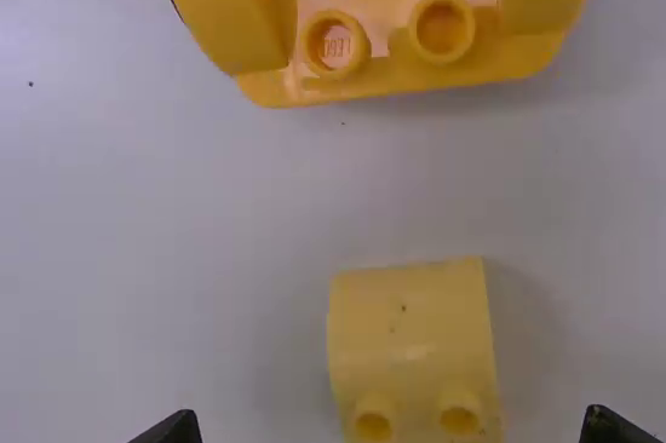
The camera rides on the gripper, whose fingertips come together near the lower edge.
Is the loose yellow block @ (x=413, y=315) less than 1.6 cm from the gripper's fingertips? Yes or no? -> No
